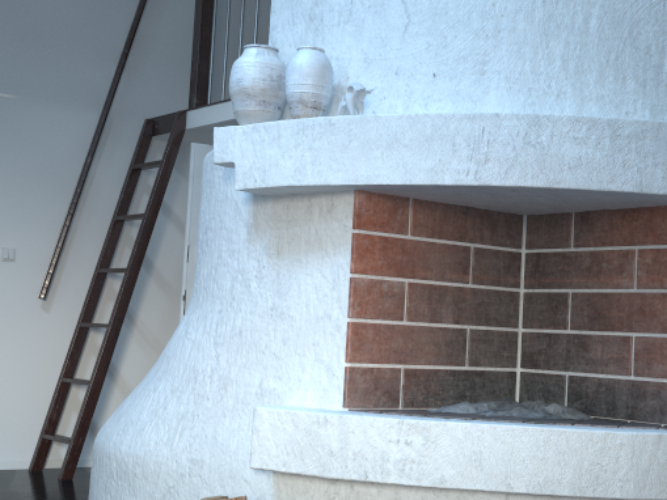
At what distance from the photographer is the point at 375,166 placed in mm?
3627

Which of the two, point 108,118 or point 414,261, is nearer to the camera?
point 414,261

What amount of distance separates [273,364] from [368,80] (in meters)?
1.02

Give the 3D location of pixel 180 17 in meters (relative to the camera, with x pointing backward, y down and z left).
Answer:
(-7.86, -1.56, 1.02)

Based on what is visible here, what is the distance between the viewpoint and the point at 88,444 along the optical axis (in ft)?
24.3

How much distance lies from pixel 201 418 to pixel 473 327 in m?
1.03

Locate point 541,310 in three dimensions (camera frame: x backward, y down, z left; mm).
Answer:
(-4118, 218, -746)

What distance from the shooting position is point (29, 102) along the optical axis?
7245 millimetres

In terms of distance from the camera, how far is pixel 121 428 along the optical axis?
4.67 metres

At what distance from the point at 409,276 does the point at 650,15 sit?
1.16 meters

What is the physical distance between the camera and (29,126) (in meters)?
7.24

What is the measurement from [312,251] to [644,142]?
1153 millimetres

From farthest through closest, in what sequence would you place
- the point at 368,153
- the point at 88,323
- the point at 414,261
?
the point at 88,323
the point at 414,261
the point at 368,153

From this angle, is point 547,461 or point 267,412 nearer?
point 547,461

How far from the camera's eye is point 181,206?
783 cm

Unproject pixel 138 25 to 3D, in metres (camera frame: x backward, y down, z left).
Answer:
(-7.59, -1.45, 1.25)

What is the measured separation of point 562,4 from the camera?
12.0 ft

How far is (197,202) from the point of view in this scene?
7.17 meters

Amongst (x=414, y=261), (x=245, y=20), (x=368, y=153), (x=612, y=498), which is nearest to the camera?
(x=612, y=498)

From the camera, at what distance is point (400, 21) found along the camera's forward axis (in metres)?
3.82

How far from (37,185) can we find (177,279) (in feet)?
3.65

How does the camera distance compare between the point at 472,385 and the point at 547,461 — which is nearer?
the point at 547,461

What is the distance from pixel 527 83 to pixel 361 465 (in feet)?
4.28
